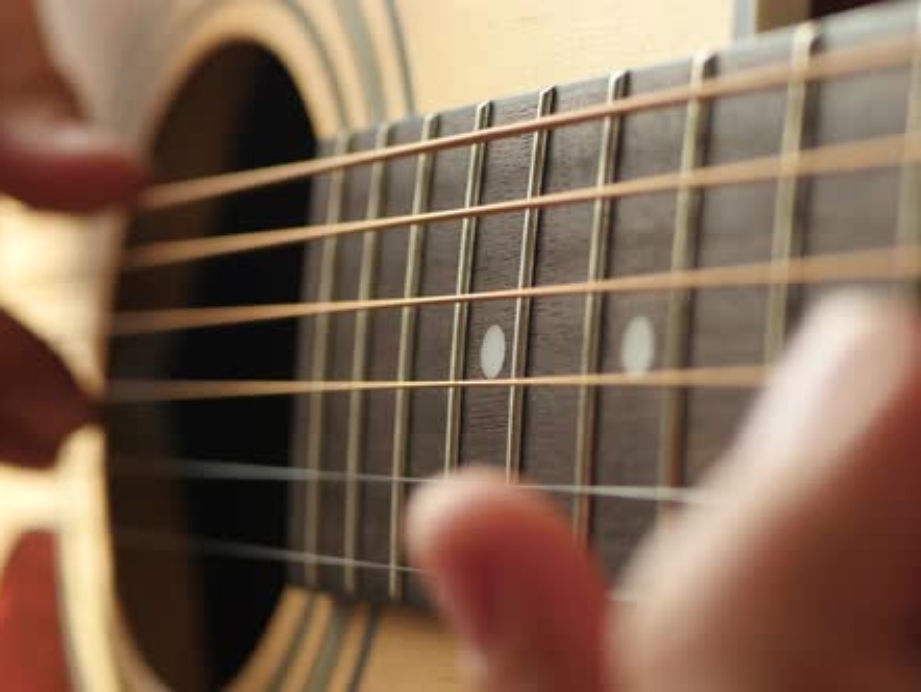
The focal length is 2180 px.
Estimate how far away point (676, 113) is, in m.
0.221
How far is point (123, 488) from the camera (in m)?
0.318
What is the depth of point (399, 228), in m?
0.257
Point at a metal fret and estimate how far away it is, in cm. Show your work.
Position in the image: (405, 361)
Edge pixels: (392, 599), (430, 115)
Size in pixels = √((430 - 392)² + (599 - 115)²) = 485 px
Physical size ≈ 5.6 cm
Distance = focal length · physical size / size in pixels = 2180 · 5.6 / 485 = 25.2 cm
